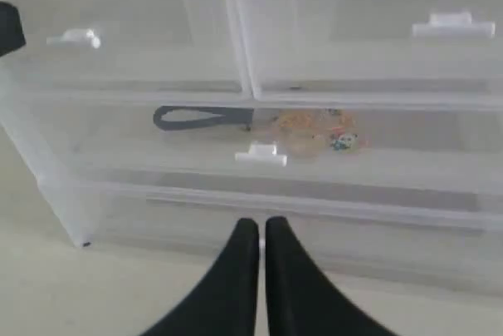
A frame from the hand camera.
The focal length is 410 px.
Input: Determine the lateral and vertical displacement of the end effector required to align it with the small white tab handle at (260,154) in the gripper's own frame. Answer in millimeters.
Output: It's 1 millimeter left and 27 millimeters down in the gripper's frame.
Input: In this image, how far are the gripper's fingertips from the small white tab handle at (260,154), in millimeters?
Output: It measures 135 millimeters.
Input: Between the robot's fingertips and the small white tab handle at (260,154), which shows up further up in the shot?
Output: The small white tab handle at (260,154) is further up in the shot.
